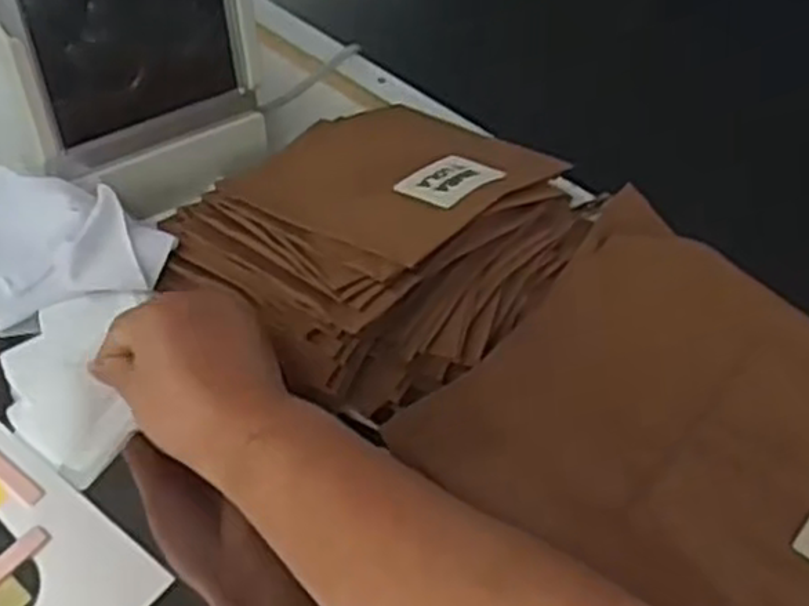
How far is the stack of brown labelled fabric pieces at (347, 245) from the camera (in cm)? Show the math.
Edge pixels: (496, 139), (298, 396)
Actual size ≈ 19.8 cm
Size in the image = √((496 − 298)² + (396 − 139)²) = 324 px
Focal length ≈ 970 px
Depth = focal length × actual size ÷ size in the image = 970 × 19.8 ÷ 324 = 59.3 cm
